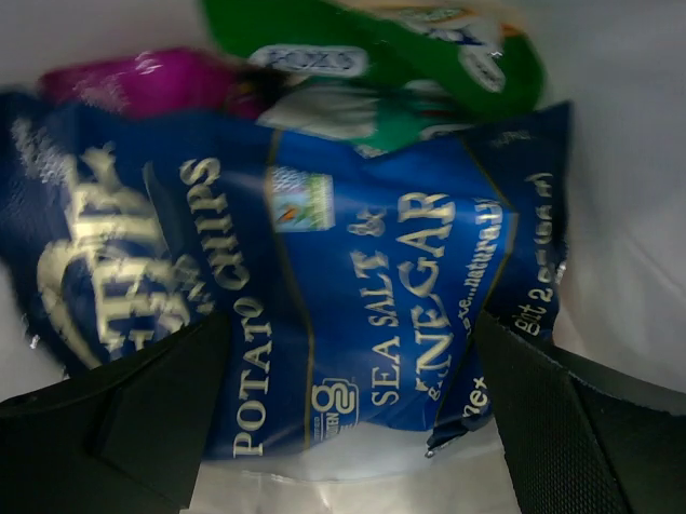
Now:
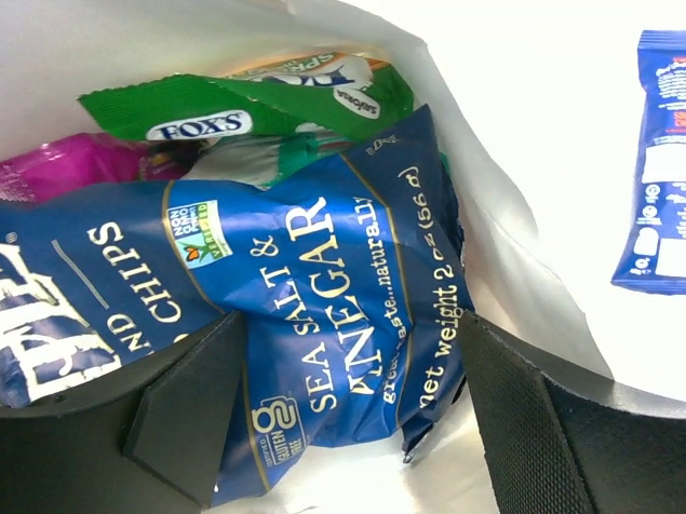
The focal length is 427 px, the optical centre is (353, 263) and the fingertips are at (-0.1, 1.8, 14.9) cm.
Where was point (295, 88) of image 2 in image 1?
[422, 38]
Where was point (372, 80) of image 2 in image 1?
[503, 47]
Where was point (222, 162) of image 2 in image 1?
[309, 106]
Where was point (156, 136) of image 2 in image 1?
[259, 59]
